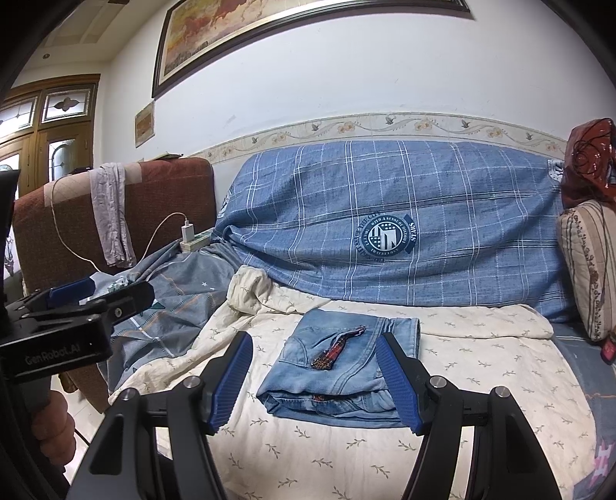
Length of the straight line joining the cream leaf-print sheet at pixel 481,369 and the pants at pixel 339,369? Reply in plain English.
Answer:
In the real scene, the cream leaf-print sheet at pixel 481,369 and the pants at pixel 339,369 are separated by 0.252 metres, point to point.
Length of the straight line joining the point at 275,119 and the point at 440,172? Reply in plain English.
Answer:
In the real scene, the point at 275,119 and the point at 440,172 are separated by 0.736 metres, point to point.
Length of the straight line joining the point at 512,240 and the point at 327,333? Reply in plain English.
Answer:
In the real scene, the point at 512,240 and the point at 327,333 are separated by 0.509 metres, point to point.
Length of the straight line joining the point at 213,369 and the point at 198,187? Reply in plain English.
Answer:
In the real scene, the point at 213,369 and the point at 198,187 are separated by 1.132 metres, point to point.
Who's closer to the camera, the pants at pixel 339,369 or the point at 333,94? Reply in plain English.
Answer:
Of the pants at pixel 339,369 and the point at 333,94, the camera is closer to the pants at pixel 339,369.
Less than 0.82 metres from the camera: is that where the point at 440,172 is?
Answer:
yep
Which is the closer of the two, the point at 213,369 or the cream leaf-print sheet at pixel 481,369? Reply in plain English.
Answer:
Between the point at 213,369 and the cream leaf-print sheet at pixel 481,369, the lens is nearest to the point at 213,369.
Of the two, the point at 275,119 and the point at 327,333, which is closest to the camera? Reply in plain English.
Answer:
Of the point at 327,333 and the point at 275,119, the one nearer the lens is the point at 327,333.
